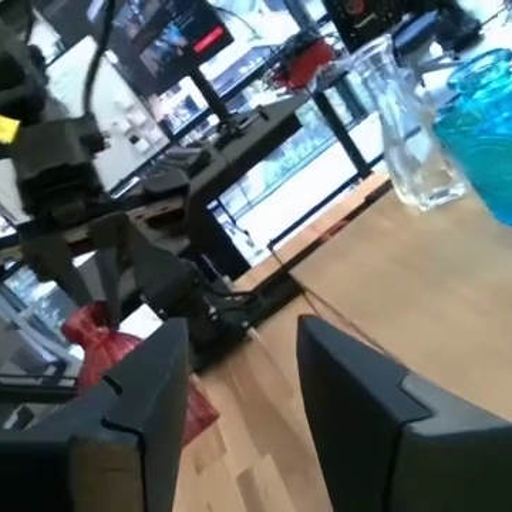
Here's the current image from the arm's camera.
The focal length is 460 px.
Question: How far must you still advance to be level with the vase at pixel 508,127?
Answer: around 0.157m

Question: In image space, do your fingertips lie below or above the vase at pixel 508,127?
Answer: below

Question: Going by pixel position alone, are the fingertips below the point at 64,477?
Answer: no

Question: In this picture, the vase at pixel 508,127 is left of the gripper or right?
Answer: right

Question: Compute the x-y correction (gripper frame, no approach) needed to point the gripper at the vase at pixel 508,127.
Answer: 0.153m right; 0.035m up

